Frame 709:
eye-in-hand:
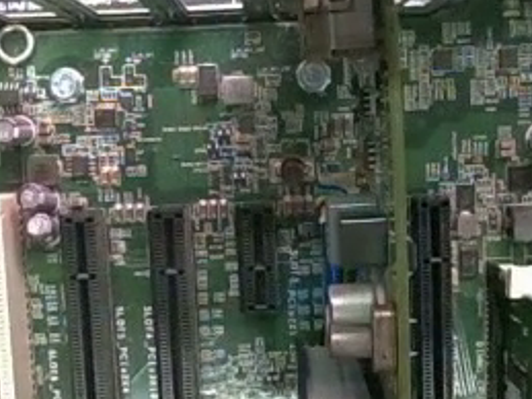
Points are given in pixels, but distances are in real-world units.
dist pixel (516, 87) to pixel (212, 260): 8 cm
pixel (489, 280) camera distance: 20 cm
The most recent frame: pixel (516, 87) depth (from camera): 19 cm
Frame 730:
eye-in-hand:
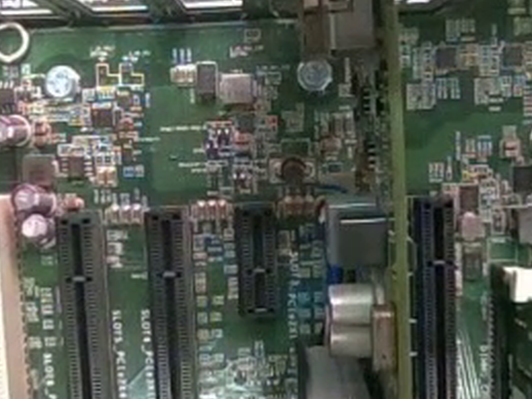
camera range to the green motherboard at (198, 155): 19 cm
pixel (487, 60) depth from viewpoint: 19 cm
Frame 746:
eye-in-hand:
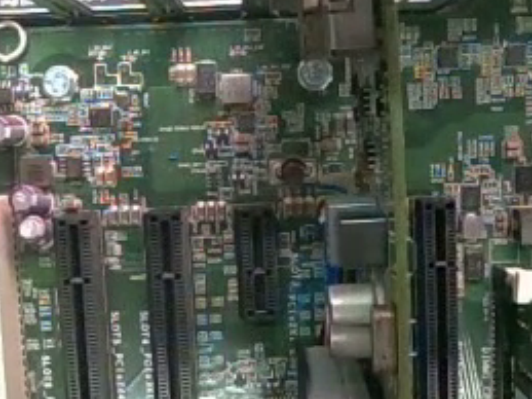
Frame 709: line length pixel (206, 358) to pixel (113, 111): 6 cm
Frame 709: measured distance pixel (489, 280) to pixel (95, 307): 10 cm
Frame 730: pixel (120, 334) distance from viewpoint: 19 cm
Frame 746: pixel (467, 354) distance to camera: 19 cm
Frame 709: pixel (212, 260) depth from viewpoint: 20 cm
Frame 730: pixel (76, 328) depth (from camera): 19 cm
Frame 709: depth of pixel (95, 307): 19 cm
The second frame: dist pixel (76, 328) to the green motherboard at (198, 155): 5 cm
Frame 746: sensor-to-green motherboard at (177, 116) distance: 19 cm
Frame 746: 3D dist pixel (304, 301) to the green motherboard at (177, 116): 5 cm
